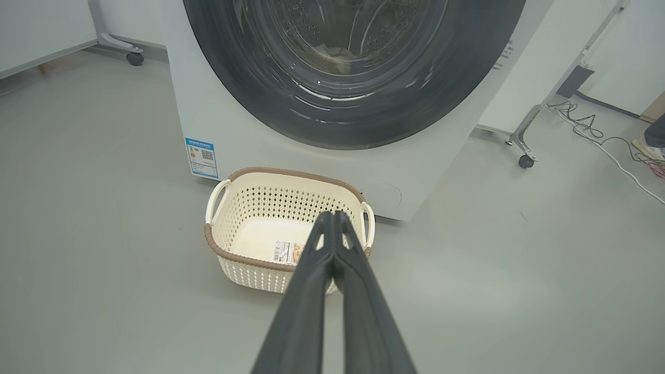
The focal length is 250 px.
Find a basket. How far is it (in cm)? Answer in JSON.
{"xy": [276, 199], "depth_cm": 57.7}
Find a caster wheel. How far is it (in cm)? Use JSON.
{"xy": [135, 57], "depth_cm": 104.9}
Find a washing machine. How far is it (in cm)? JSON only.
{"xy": [335, 89], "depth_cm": 46.5}
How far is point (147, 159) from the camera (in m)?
0.67
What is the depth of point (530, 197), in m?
0.92
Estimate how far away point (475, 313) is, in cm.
53.7
